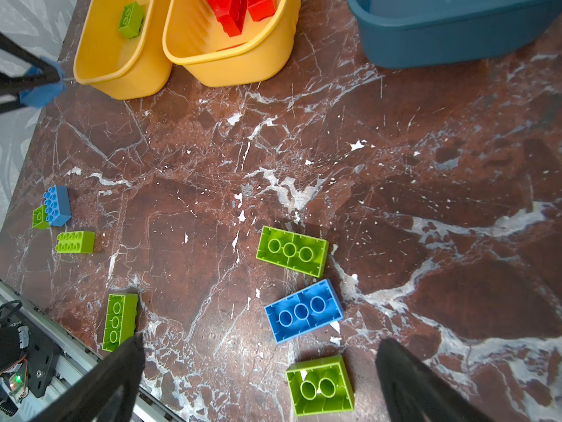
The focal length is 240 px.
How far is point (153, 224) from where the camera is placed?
31.9 cm

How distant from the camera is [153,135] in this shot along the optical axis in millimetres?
353

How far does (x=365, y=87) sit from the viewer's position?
257 millimetres

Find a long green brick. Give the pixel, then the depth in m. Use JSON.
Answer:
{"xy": [292, 250], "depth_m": 0.234}

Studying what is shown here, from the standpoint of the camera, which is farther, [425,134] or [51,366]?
[51,366]

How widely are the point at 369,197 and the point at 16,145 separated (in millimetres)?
808

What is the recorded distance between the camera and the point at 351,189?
0.794 ft

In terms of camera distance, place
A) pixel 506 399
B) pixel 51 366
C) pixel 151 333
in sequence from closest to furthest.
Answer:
pixel 506 399, pixel 151 333, pixel 51 366

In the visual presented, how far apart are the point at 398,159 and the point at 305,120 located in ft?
0.341

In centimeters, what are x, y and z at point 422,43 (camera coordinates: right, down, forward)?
(11.2, -12.6, 20.5)

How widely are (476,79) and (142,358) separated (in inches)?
12.16

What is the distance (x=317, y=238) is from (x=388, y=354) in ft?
0.434

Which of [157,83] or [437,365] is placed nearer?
[437,365]

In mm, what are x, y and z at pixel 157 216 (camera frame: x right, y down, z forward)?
(-176, 7, 319)

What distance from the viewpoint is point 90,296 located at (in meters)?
0.334

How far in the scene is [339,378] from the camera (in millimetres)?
202

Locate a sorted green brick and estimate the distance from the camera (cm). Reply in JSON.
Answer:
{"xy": [130, 20], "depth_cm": 39.4}

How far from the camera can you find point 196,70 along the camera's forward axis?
282 millimetres

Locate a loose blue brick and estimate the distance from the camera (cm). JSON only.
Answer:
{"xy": [304, 310], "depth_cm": 22.0}

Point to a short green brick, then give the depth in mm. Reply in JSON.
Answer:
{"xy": [320, 385], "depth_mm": 198}

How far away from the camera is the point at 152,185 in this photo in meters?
0.333
